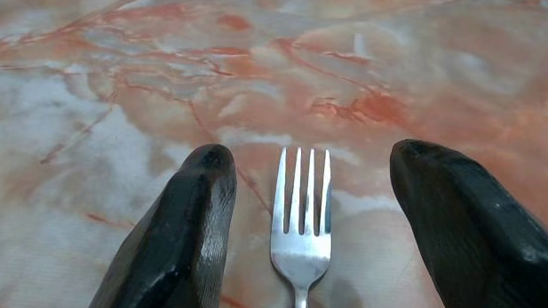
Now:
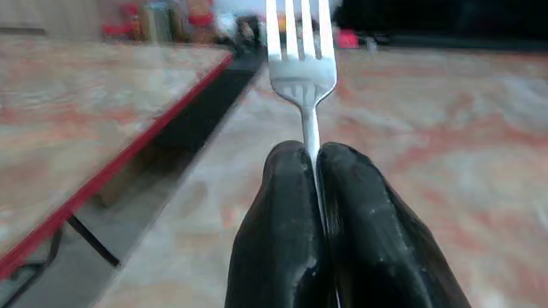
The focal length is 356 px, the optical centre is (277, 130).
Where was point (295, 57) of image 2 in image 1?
moved
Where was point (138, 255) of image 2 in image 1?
out of view
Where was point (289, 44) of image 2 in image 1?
moved
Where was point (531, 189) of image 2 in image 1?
[362, 13]
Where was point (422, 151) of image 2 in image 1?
out of view
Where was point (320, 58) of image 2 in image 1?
moved
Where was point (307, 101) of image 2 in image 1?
moved
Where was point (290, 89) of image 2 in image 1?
moved
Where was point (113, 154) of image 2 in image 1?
out of view
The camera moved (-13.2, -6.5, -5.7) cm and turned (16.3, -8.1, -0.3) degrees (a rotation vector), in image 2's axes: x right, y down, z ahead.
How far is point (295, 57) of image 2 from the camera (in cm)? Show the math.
Same point in image 1: it moved, so can't triangulate
Depth by eye ≈ 12.8 cm
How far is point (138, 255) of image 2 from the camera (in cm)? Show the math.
Same point in image 1: out of view, so can't triangulate
Depth by eye ≈ 27.7 cm
